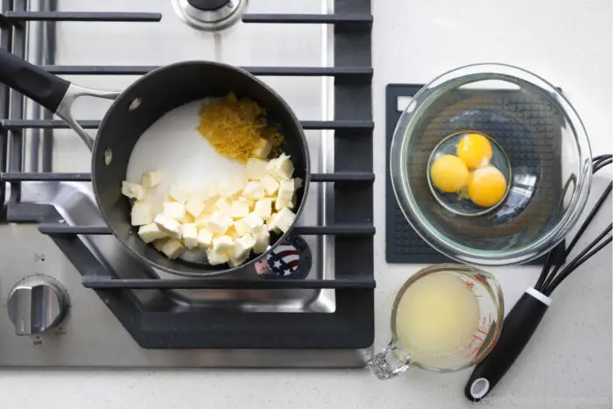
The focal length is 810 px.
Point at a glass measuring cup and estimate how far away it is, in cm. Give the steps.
Pixel: (442, 321)
Edge pixels: (372, 370), (496, 281)
Size in pixels = sqrt((496 - 372)^2 + (370 - 281)^2) = 153 px
Real size ≈ 13.9 cm
Distance = focal length * real size / size in pixels = 810 * 13.9 / 153 = 73.6 cm
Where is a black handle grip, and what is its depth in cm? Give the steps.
Pixel: (506, 345)
Edge pixels: (470, 400), (540, 294)
Size in pixels = sqrt((540 - 470)^2 + (400 - 294)^2) = 127 px
Real size ≈ 11.8 cm
Distance = focal length * real size / size in pixels = 810 * 11.8 / 127 = 75.3 cm
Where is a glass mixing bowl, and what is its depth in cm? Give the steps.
Pixel: (524, 148)
Edge pixels: (442, 74), (546, 251)
Size in pixels = sqrt((546 - 442)^2 + (251 - 74)^2) = 205 px
Real size ≈ 19.4 cm
Distance = focal length * real size / size in pixels = 810 * 19.4 / 205 = 76.7 cm
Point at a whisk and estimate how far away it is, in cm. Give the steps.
Pixel: (536, 301)
Edge pixels: (473, 401), (611, 156)
Size in pixels = sqrt((611 - 473)^2 + (401 - 156)^2) = 281 px
Real size ≈ 26.2 cm
Distance = focal length * real size / size in pixels = 810 * 26.2 / 281 = 75.5 cm
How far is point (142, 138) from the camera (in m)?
0.749
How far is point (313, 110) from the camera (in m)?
0.780
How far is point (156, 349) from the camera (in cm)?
76.0
